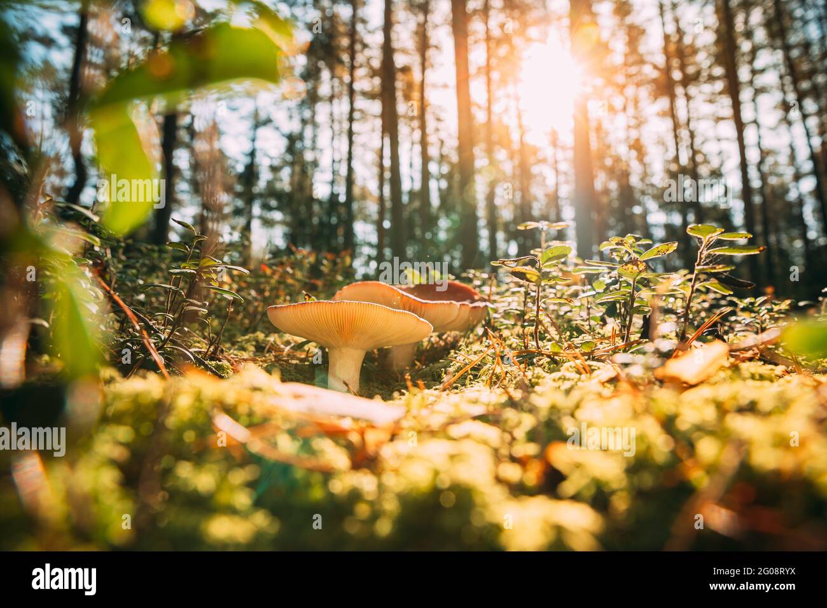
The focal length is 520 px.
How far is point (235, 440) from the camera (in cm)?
15.8
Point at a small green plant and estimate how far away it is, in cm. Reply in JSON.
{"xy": [184, 308], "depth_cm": 28.3}
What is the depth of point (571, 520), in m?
0.126
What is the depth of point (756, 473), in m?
0.136
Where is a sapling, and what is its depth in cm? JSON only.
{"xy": [539, 266], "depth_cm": 28.0}
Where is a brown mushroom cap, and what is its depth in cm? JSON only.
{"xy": [350, 324], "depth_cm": 29.7}
